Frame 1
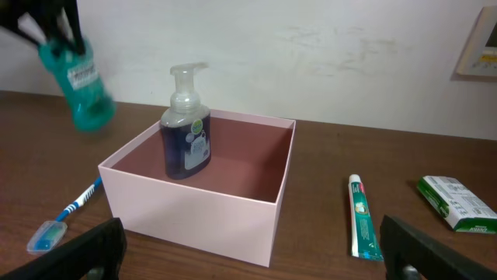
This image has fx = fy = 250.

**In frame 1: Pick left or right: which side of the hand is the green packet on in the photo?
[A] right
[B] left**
[A] right

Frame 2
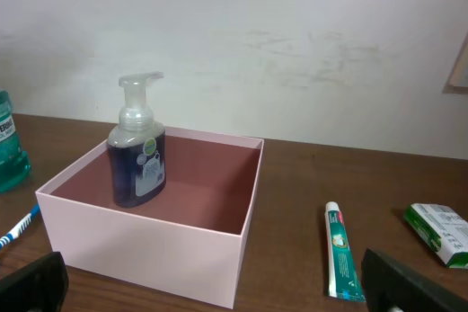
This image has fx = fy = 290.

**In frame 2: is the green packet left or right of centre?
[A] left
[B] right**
[B] right

